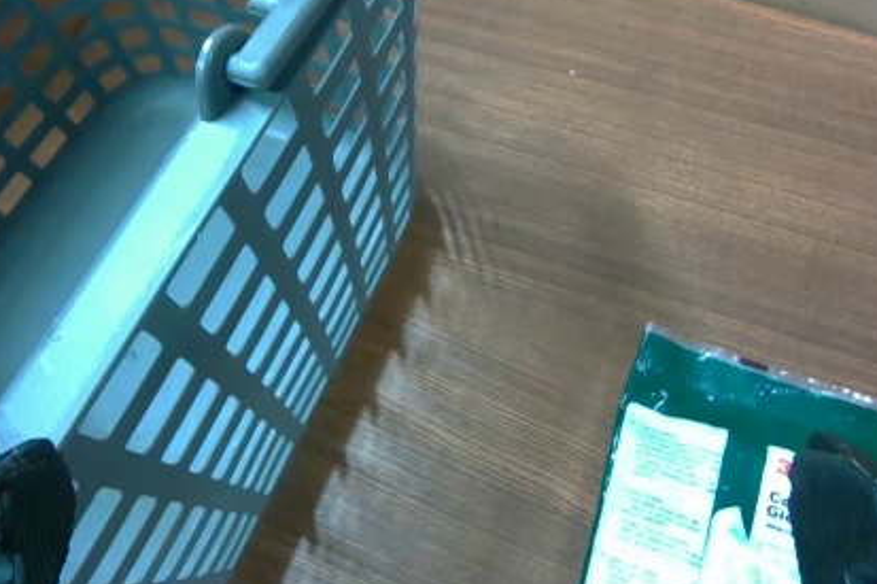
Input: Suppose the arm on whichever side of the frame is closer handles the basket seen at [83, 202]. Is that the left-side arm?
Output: yes
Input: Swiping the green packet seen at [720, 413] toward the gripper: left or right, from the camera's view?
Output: left
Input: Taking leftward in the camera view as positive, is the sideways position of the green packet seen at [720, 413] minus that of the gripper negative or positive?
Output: negative
